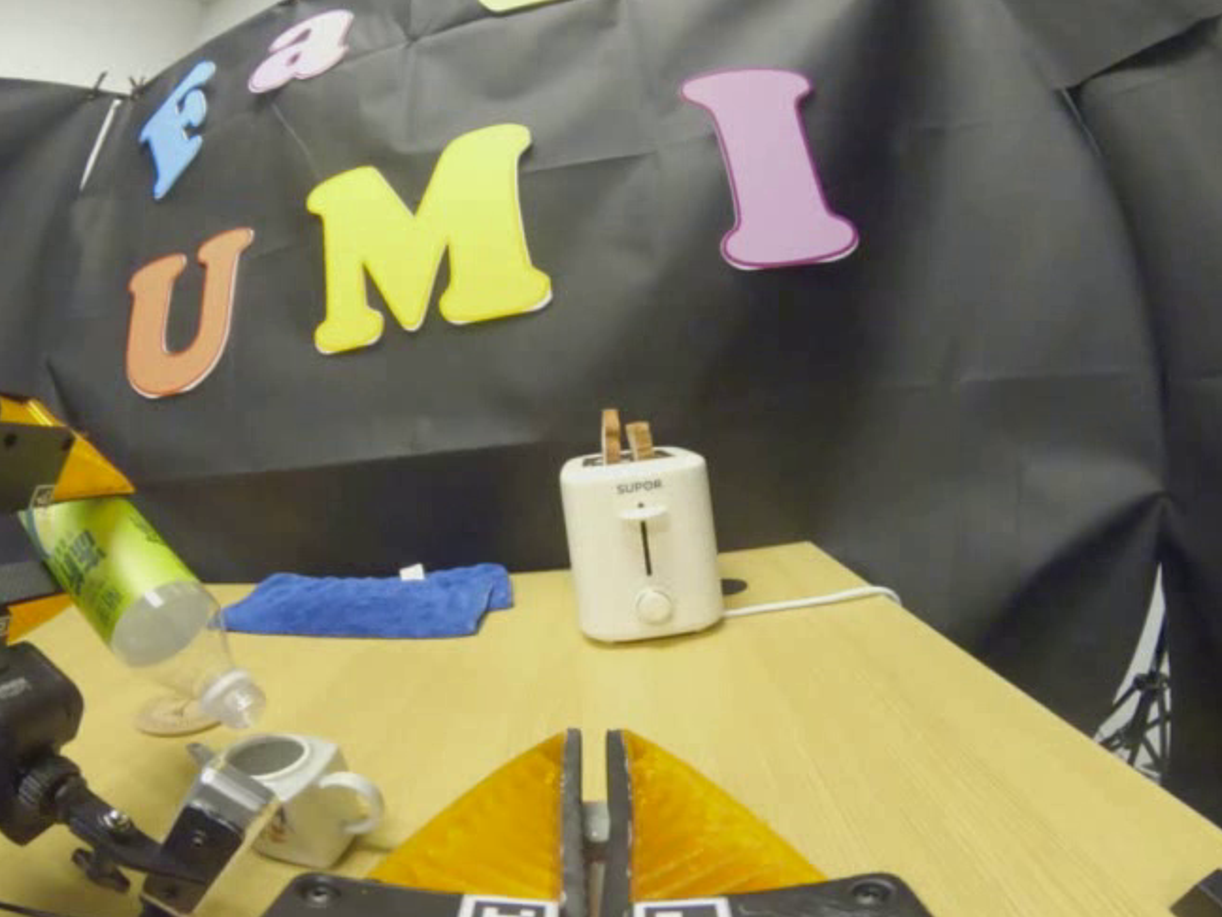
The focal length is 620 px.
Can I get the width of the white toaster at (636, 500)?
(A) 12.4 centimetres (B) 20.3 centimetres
A
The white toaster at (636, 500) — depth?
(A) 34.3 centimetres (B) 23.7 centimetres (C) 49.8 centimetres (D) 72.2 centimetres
C
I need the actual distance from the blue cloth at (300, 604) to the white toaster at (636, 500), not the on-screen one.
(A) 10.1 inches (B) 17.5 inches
B
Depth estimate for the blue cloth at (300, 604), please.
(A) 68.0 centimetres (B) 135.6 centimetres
A
